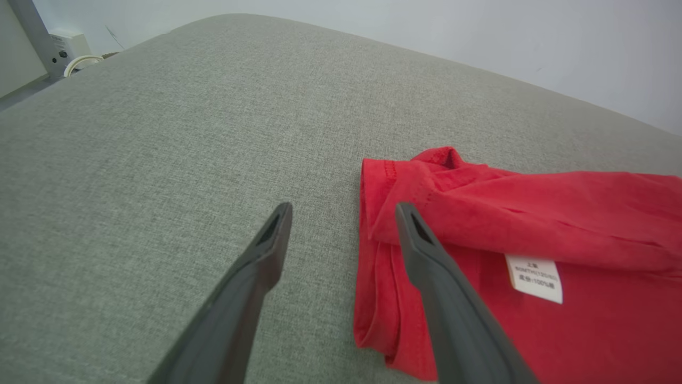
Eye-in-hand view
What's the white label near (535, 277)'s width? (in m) 0.02 metres
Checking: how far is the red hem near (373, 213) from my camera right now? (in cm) 13 centimetres
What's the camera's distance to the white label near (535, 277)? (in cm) 12 centimetres
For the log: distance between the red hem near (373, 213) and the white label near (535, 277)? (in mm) 79 millimetres
